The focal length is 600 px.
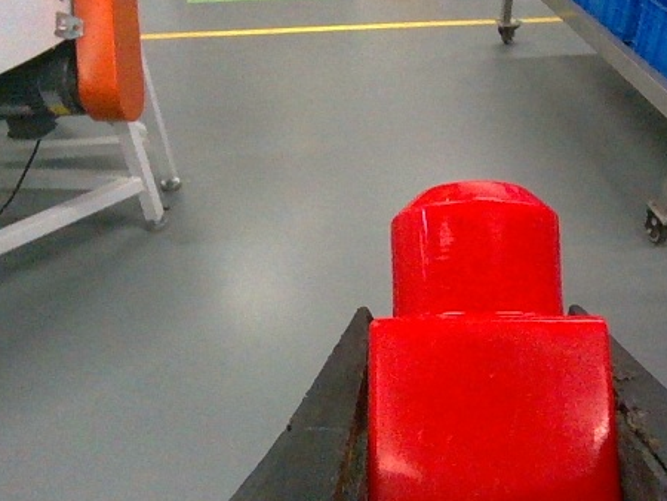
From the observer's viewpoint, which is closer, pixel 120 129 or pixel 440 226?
pixel 440 226

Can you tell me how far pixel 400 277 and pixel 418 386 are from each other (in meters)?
0.019

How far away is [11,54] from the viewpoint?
118.3 cm

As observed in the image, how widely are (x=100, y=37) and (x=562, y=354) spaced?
141.1 cm

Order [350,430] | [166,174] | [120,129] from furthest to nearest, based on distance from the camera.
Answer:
[166,174], [120,129], [350,430]

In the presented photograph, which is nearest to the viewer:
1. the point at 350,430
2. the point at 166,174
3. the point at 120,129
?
the point at 350,430

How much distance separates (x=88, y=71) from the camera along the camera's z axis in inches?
51.72

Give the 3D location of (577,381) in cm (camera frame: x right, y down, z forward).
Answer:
(3.0, 1.7, 7.2)

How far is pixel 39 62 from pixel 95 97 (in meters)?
0.131

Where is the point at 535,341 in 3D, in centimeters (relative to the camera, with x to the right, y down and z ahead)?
(2.5, 1.2, 7.3)

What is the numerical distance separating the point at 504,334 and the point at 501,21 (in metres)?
2.936

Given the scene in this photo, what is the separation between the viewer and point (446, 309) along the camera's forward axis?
0.080 meters

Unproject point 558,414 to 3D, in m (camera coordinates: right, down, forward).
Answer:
(0.028, 0.020, 0.071)

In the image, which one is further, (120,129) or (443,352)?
(120,129)

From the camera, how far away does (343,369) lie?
8.4 cm

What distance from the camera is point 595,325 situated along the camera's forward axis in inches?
2.90

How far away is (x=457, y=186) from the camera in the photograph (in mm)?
89

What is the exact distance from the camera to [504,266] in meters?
0.079

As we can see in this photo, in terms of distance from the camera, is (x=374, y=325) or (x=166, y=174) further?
(x=166, y=174)

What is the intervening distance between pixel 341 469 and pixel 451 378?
1.7 cm

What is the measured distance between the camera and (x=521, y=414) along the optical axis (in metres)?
0.071

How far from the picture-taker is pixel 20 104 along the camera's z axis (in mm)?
1367

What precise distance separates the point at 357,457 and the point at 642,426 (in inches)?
1.42
